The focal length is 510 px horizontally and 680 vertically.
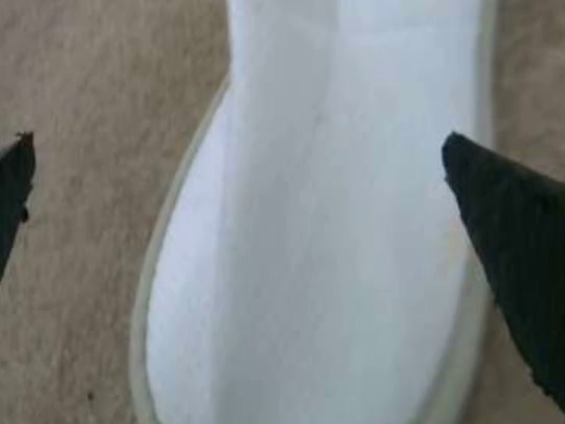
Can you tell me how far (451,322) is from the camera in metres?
0.143

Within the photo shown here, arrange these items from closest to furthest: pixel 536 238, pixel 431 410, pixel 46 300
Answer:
pixel 536 238, pixel 431 410, pixel 46 300

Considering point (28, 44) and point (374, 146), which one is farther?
point (28, 44)

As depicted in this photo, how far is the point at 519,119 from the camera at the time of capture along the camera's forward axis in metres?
0.169

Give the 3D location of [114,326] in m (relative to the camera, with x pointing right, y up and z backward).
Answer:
(-0.061, -0.031, -0.174)

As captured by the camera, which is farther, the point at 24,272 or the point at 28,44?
the point at 28,44

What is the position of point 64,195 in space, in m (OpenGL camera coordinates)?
(-0.094, 0.005, -0.202)

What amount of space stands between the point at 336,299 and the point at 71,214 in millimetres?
115

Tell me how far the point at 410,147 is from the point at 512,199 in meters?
0.056

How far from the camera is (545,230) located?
9.8 centimetres

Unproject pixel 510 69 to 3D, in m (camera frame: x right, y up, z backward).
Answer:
(0.074, 0.036, -0.177)

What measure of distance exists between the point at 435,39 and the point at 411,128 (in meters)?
0.029

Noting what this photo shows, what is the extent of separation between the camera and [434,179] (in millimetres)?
156

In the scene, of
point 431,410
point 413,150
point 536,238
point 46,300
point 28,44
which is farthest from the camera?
point 28,44

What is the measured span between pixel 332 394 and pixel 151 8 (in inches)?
6.54

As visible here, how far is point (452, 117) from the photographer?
0.163 m

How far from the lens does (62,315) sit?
0.180 m

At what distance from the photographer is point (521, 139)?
0.166 meters

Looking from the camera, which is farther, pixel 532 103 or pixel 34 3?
pixel 34 3

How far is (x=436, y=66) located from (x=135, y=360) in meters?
0.124

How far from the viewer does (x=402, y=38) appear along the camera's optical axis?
171 millimetres

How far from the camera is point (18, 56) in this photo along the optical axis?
0.249 meters

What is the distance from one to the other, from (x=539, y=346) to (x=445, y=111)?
7.6cm
